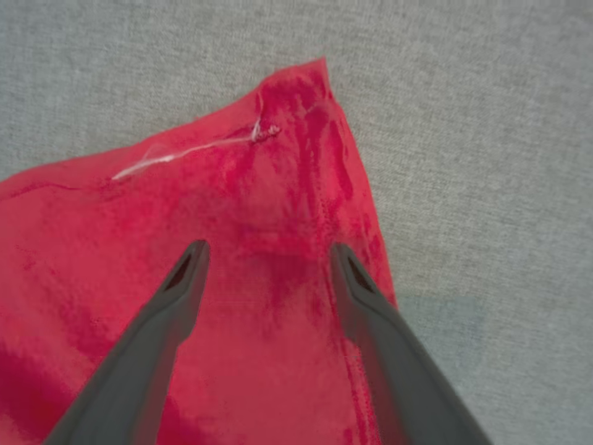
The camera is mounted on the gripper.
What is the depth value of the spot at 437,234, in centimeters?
12.5 cm.

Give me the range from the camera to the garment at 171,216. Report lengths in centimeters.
11.7 cm.

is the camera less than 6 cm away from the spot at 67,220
No.

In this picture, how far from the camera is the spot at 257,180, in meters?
0.113 m.

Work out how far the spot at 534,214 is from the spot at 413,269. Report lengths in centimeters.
5.0 cm.

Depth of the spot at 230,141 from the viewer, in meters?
0.111 m.

